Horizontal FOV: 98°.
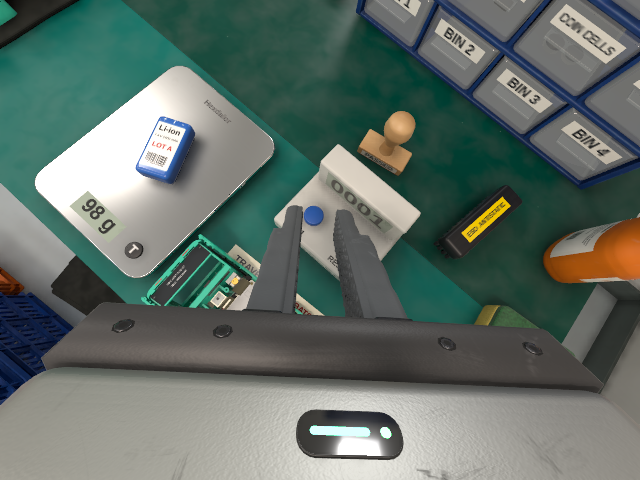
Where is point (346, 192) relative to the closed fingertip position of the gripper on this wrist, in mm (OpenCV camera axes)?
(29, -36, 79)

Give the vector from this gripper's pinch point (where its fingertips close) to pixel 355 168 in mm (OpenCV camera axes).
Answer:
(37, -58, 68)

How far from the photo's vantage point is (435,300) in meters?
0.328

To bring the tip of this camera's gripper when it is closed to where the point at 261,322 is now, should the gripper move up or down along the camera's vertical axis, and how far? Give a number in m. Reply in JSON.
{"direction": "down", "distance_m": 0.035}

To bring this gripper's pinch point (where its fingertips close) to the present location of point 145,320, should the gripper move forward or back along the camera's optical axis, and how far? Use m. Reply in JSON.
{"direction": "back", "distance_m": 0.137}

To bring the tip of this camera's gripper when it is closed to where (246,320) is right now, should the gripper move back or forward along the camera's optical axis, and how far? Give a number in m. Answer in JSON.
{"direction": "back", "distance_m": 0.134}

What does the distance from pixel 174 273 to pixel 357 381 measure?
24.5 centimetres

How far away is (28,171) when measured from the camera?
12.52 inches

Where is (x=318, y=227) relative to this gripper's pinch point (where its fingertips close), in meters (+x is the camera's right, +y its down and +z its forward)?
(0.000, -0.001, 0.097)

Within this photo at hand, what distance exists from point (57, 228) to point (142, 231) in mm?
102

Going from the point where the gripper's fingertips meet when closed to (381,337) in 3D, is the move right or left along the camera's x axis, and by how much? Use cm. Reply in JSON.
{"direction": "right", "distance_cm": 1.8}

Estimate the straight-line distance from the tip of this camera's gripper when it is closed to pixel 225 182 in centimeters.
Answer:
16.1

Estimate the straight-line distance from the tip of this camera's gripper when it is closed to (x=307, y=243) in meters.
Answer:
0.094

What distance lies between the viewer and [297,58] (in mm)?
378

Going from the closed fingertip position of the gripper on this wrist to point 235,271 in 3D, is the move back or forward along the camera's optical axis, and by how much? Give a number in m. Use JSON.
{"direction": "forward", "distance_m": 0.078}

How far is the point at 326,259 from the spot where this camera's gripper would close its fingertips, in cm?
9.7

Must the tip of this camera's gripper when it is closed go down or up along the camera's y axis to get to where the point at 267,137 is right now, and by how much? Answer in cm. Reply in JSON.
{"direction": "up", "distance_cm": 11.0}

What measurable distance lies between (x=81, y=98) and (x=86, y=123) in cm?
3.5

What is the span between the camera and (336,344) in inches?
2.75

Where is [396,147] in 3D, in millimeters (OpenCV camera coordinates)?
(95, -115, 345)
